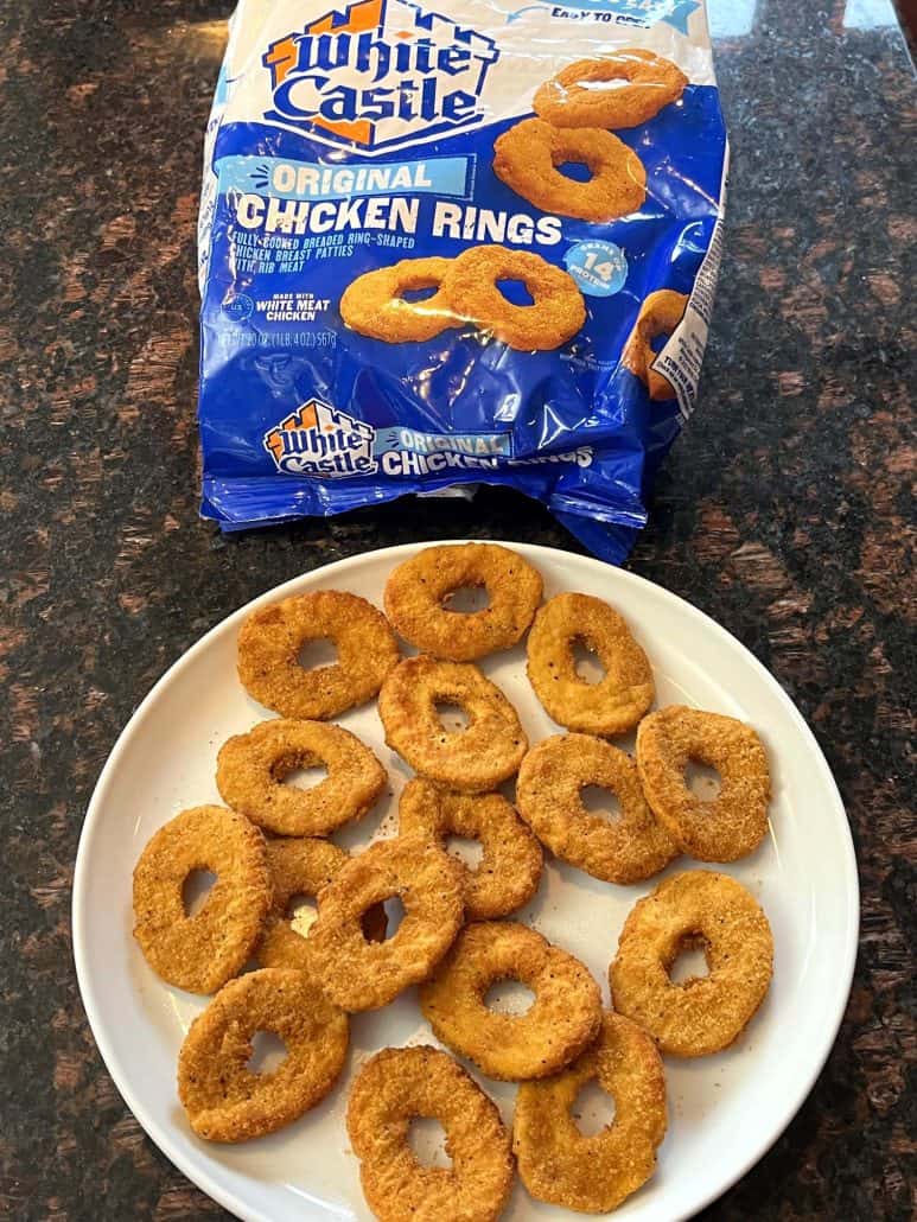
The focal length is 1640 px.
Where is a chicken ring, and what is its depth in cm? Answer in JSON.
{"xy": [610, 1147], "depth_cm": 53.3}
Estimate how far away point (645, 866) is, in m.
0.57
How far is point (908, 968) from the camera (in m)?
0.57
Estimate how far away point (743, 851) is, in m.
0.58
